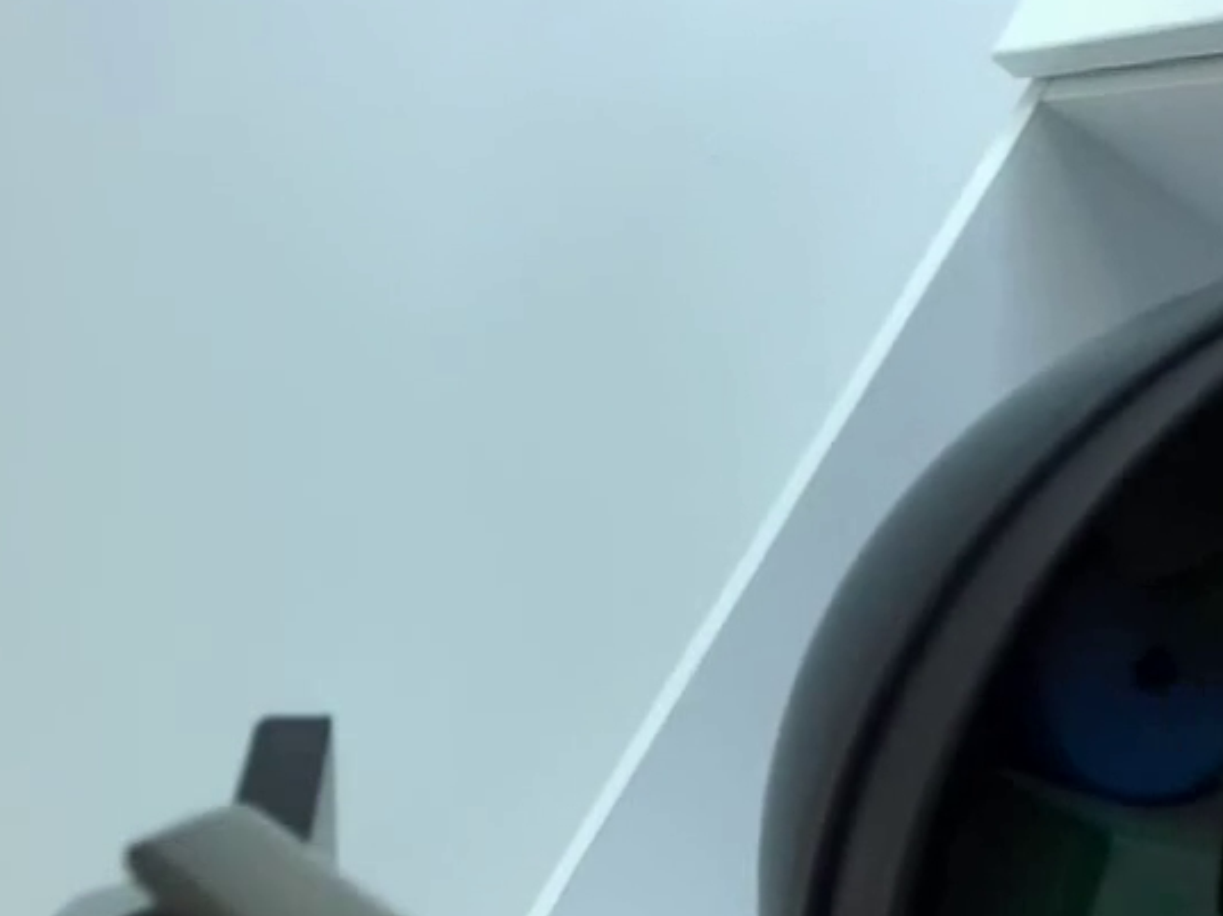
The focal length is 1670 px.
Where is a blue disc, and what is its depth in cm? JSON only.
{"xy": [1139, 689], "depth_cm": 22.0}
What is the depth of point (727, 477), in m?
0.437
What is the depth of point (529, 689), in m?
0.441
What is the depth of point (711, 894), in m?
0.388
